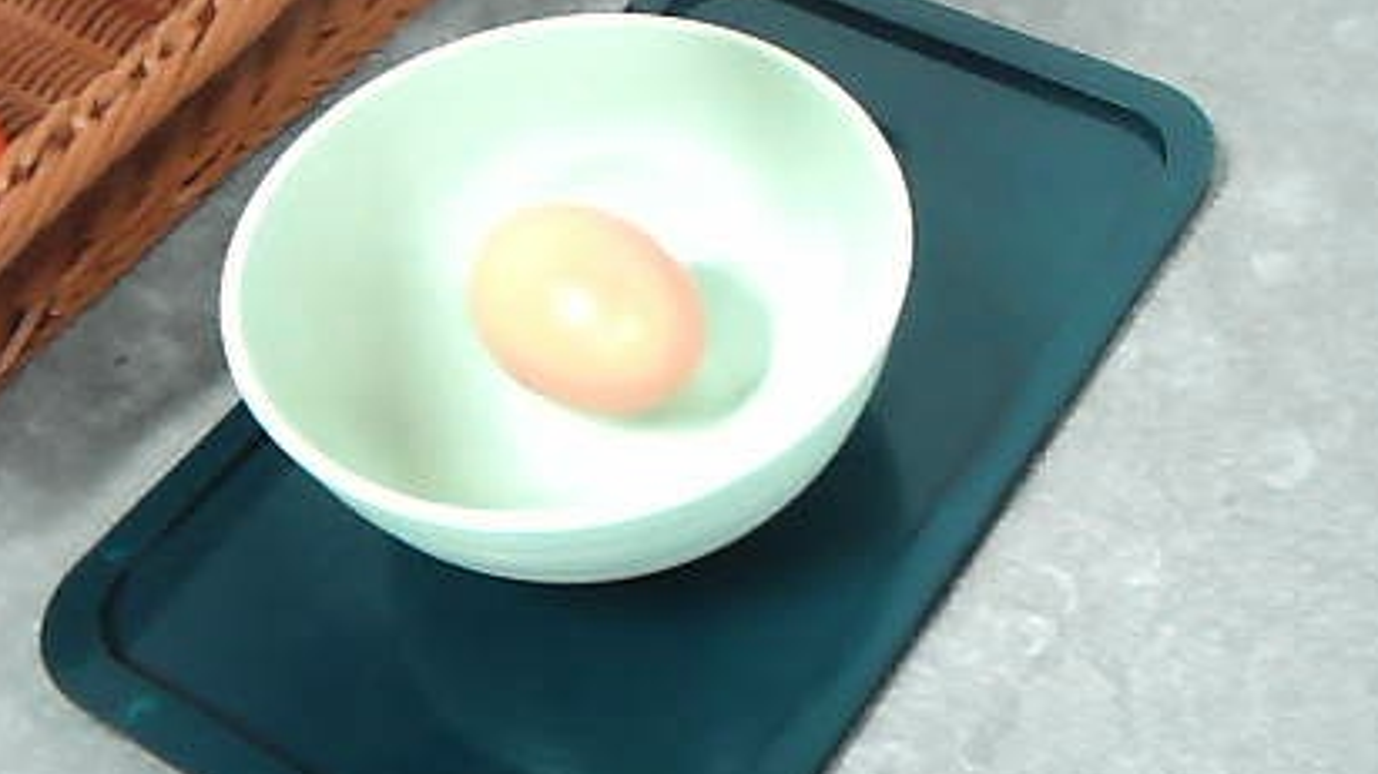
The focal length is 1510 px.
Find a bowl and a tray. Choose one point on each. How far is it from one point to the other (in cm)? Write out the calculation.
Bowl: at (712, 139), depth ≈ 33.4 cm
Tray: at (497, 752), depth ≈ 30.6 cm
Gap across the image ≈ 13.8 cm
Depth gap = 33.4 − 30.6 = 2.8 cm
Straight-line distance = √(gap across the image² + depth gap²) = √(13.8² + 2.8²) = 14.1 cm
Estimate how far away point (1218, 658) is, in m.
0.311
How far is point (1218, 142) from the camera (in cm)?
38.5
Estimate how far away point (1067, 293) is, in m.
0.358
